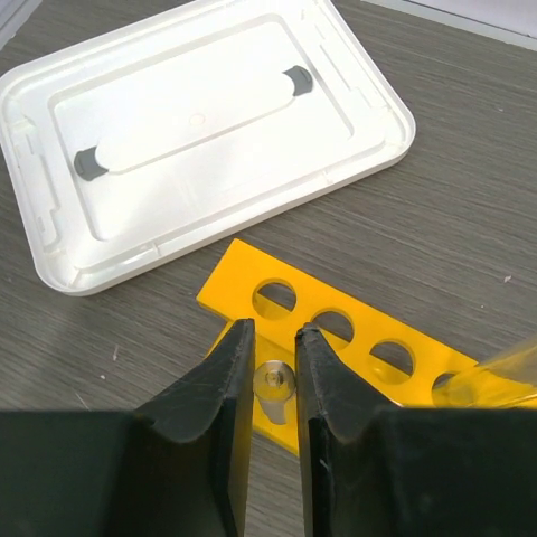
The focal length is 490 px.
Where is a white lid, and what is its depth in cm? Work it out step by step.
Pixel: (220, 111)
Edge pixels: (16, 196), (363, 50)
Size in the image = √((363 − 16)² + (196 − 50)²) = 376 px
True size ≈ 29.2 cm
Depth = focal length × true size / size in the image = 490 × 29.2 / 376 = 38.1 cm
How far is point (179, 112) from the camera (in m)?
0.390
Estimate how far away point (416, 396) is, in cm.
21.9
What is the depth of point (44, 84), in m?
0.401
